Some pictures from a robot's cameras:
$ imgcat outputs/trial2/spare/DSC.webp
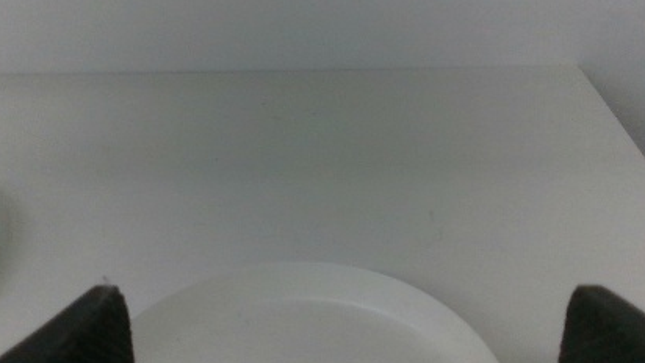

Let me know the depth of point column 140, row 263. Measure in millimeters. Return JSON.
{"estimate_mm": 399}
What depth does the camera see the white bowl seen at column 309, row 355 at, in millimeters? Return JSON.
{"estimate_mm": 330}
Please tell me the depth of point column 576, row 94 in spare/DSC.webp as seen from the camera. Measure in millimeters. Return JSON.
{"estimate_mm": 592}
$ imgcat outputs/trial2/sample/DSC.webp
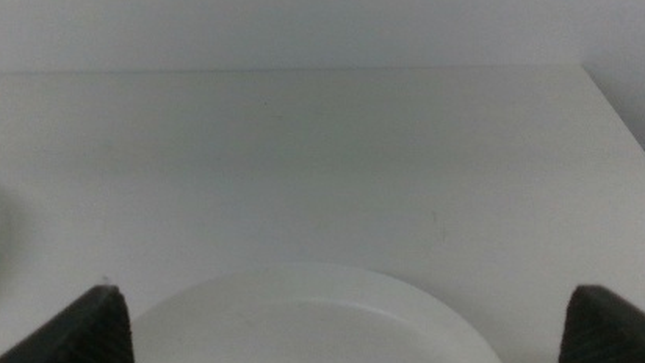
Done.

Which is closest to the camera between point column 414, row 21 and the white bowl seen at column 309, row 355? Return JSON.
{"estimate": "white bowl seen at column 309, row 355"}
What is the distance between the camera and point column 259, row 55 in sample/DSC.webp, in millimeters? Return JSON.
{"estimate_mm": 628}
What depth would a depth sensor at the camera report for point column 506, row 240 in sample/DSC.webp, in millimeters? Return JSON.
{"estimate_mm": 415}
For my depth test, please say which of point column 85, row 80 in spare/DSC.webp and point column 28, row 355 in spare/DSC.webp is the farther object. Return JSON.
{"estimate": "point column 85, row 80 in spare/DSC.webp"}
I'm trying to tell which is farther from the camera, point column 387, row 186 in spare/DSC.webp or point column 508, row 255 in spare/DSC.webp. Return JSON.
{"estimate": "point column 387, row 186 in spare/DSC.webp"}
